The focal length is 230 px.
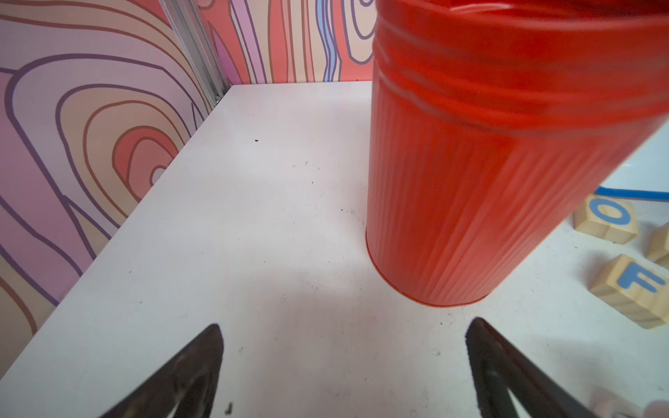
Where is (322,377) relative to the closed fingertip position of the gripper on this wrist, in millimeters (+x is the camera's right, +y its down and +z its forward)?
(-8, 49, 49)

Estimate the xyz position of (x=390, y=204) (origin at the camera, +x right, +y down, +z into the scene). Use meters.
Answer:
(0.028, 0.000, 0.119)

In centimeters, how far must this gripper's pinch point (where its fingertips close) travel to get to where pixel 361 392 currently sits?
6.9

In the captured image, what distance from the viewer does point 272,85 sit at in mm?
397

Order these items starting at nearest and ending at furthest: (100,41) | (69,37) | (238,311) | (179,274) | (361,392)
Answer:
(361,392) → (238,311) → (179,274) → (69,37) → (100,41)

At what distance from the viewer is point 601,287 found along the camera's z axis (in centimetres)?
15.2

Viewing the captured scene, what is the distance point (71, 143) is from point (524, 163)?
377mm

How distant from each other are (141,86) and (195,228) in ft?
0.752

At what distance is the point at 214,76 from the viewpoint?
1.348ft

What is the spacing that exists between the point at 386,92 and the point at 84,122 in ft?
1.116

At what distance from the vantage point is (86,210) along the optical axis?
25.9cm

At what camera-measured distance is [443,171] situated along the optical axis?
0.082 metres

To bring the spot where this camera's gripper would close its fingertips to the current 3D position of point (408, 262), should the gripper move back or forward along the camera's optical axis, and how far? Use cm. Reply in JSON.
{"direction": "forward", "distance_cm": 4.1}

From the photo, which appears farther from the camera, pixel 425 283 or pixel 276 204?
pixel 276 204

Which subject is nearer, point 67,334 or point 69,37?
point 67,334

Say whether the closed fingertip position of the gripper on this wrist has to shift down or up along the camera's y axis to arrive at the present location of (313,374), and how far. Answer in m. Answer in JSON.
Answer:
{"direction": "down", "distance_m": 0.048}

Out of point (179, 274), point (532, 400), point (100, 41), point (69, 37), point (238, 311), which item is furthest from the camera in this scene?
point (100, 41)

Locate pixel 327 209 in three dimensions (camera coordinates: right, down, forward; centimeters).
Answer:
(-0.7, 0.4, 22.1)

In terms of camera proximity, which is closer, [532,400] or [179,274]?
[532,400]

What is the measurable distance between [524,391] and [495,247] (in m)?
0.051

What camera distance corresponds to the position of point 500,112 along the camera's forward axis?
6.0 centimetres

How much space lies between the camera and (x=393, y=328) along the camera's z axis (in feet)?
0.514

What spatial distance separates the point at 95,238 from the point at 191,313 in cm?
19.9

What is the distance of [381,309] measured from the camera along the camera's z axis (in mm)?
164

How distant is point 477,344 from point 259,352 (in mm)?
131

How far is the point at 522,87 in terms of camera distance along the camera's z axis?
0.055 metres

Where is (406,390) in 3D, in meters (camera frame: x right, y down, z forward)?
(0.041, 0.101, 0.136)
